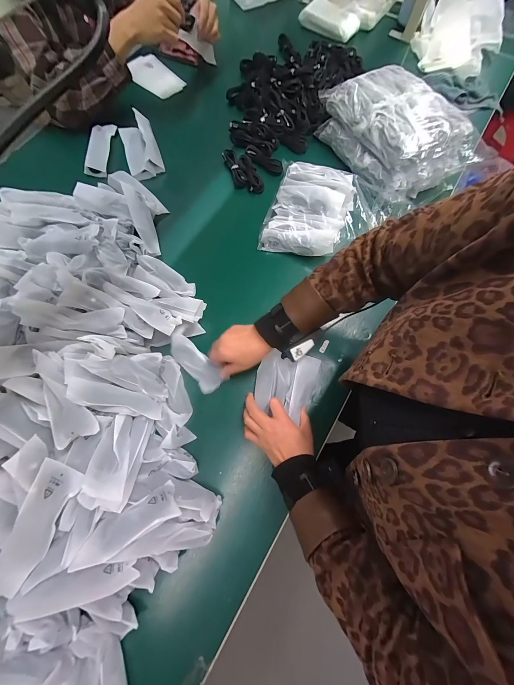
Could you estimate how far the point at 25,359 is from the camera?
398mm

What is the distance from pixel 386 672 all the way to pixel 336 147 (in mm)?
896

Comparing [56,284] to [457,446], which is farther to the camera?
[56,284]

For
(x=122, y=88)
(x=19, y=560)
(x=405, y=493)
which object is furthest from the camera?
(x=122, y=88)

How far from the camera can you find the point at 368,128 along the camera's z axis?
1.893 ft

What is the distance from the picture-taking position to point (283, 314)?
41.2 centimetres

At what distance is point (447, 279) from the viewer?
24.2cm

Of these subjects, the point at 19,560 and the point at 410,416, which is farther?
the point at 19,560

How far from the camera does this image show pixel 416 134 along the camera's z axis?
0.528 m

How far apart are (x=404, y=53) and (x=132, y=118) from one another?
33.31 inches

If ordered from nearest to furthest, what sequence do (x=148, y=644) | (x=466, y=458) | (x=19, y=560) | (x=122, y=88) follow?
(x=466, y=458)
(x=19, y=560)
(x=148, y=644)
(x=122, y=88)

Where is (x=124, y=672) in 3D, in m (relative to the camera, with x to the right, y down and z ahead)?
(-0.188, 0.471, 0.381)

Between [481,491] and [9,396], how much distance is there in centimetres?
55.1

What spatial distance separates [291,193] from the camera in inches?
22.96

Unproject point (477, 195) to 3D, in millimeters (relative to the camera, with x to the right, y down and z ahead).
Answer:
(189, -126, 229)

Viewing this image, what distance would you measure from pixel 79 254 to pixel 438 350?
60.2cm

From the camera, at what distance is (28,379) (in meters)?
0.398

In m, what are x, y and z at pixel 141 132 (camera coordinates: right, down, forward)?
(-0.284, -0.516, 0.657)

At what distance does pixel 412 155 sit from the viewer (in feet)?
1.754

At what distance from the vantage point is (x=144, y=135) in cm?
65.2

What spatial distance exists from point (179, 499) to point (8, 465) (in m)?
0.230

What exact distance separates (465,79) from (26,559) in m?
1.392
